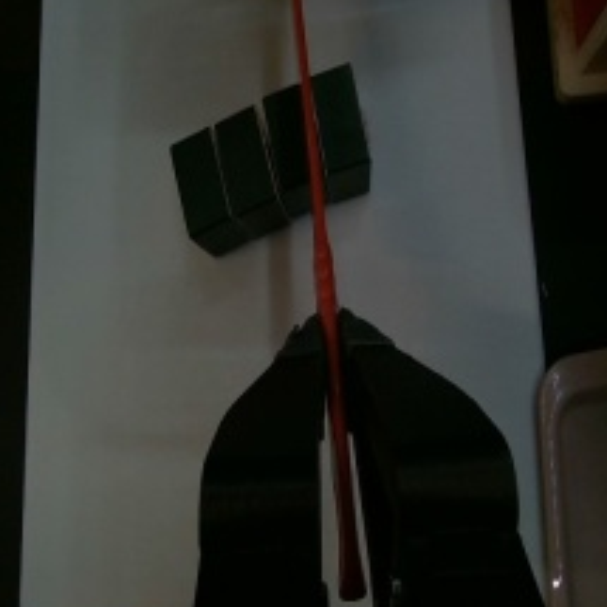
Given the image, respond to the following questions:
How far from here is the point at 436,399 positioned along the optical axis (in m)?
0.086

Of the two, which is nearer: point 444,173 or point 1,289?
point 444,173

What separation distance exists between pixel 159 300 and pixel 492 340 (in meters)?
0.174

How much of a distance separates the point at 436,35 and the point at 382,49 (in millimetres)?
29

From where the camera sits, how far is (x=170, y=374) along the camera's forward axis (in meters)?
0.238

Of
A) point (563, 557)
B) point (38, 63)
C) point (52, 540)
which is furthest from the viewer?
point (38, 63)

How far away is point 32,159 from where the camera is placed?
261 millimetres

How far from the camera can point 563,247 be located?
0.705 feet

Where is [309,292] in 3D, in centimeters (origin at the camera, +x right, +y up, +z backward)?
(0.3, 0.5, -23.1)

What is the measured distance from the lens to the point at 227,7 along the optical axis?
252mm

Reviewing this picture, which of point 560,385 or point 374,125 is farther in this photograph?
point 374,125

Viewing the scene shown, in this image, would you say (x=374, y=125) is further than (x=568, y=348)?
Yes

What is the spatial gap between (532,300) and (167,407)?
19.1 cm

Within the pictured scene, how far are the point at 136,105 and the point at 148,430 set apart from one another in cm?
13.8

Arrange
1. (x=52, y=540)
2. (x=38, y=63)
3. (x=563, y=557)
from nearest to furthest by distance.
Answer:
1. (x=563, y=557)
2. (x=52, y=540)
3. (x=38, y=63)

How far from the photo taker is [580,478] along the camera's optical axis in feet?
0.668

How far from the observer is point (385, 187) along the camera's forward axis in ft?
0.754

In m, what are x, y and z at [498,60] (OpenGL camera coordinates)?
(0.104, 0.097, -0.228)

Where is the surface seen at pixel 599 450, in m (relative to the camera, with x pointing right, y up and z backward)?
(0.139, -0.051, -0.203)

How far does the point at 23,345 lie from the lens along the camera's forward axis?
0.251 m

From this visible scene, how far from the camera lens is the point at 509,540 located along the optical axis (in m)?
0.071

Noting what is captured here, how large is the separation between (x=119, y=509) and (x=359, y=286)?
0.153m

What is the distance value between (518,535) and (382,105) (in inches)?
7.66
